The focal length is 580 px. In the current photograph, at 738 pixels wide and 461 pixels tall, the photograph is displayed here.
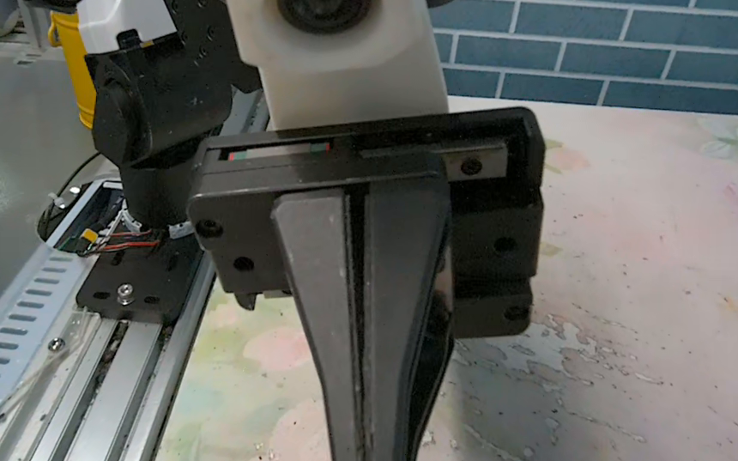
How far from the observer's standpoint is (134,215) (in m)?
0.423

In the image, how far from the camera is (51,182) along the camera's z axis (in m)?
0.488

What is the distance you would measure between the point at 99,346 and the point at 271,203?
10.81 inches

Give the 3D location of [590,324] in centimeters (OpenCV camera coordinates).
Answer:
(15.2, 6.0, 41.6)

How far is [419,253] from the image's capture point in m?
0.137

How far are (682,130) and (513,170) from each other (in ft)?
1.817

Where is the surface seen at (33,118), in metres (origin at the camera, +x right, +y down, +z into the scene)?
(-0.338, -0.105, 0.559)

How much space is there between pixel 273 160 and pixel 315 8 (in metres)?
0.067

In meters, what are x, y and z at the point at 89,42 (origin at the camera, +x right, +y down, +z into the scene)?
(-0.167, -0.105, 0.332)

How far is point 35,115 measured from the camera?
0.563m

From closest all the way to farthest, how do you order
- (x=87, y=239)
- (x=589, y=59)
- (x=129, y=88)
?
(x=129, y=88)
(x=87, y=239)
(x=589, y=59)

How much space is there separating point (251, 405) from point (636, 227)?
0.345 meters

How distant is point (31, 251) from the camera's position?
425 mm

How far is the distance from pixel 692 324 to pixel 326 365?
1.242 feet

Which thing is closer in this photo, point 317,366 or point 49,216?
point 317,366

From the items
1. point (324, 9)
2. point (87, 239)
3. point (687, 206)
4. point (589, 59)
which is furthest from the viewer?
point (589, 59)

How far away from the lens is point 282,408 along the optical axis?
13.71 inches

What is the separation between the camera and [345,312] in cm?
13.0

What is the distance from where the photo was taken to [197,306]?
402 millimetres

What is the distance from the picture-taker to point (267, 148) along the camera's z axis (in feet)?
0.533

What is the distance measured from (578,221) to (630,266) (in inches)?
2.19

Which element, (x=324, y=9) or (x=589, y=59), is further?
(x=589, y=59)

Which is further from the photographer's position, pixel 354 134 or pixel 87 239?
pixel 87 239
